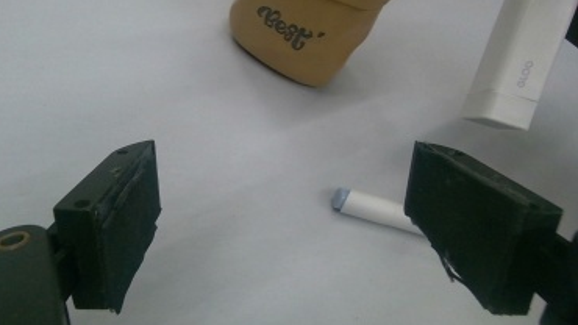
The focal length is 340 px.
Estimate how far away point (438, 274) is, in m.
0.166
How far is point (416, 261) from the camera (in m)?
0.167
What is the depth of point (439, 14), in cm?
34.1
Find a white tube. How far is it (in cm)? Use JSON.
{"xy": [539, 7], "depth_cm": 13.2}
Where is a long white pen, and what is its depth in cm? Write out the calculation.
Position in the image: (355, 203)
Endpoints: (375, 222), (382, 198)
Size in pixels = sqrt((382 - 375)^2 + (222 - 198)^2) = 25 px
Actual size ≈ 1.2 cm
Distance = focal length * actual size / size in pixels = 340 * 1.2 / 25 = 16.3 cm
